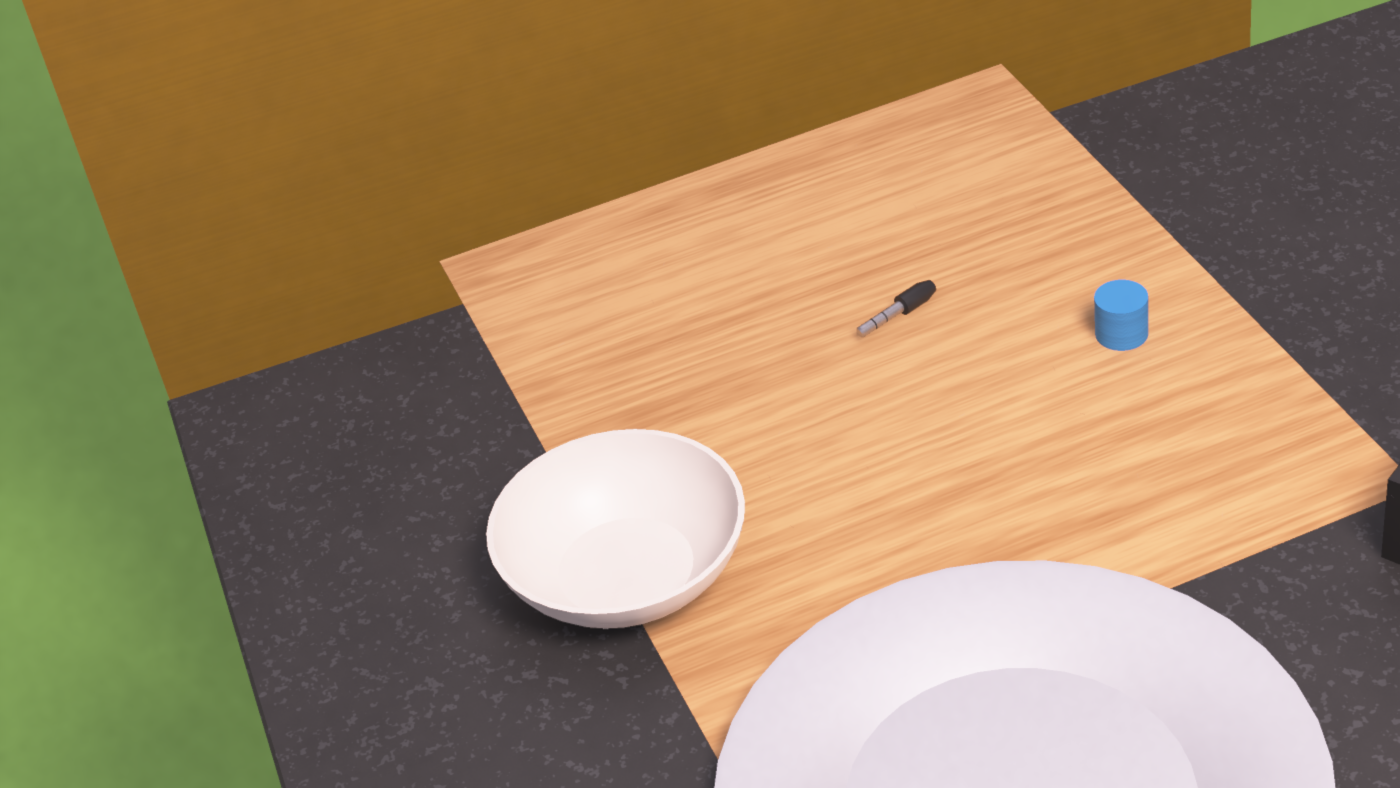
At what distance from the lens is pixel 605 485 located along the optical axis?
3.840 ft

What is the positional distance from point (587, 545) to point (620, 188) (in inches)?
22.81

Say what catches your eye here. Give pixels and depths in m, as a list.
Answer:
- cylinder (1121,315): 1.202 m

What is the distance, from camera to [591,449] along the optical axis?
3.828ft

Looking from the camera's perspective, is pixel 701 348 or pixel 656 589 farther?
pixel 701 348

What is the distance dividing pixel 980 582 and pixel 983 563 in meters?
0.01

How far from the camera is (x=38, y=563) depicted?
217.8cm

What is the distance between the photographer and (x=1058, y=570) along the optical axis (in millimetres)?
1088

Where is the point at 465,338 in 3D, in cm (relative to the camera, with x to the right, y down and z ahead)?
(-12.7, -3.0, 129.4)

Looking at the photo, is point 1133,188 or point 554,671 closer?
point 554,671

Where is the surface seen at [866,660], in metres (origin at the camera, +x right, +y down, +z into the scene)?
(0.074, 0.119, 1.068)

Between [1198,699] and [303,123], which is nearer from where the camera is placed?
[1198,699]

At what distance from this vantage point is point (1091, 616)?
1.07m

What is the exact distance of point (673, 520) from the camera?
1159 millimetres

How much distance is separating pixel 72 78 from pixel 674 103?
1.350ft

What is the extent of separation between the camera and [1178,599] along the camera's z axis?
1065 millimetres

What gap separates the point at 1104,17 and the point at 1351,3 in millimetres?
929

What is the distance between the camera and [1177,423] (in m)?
1.17
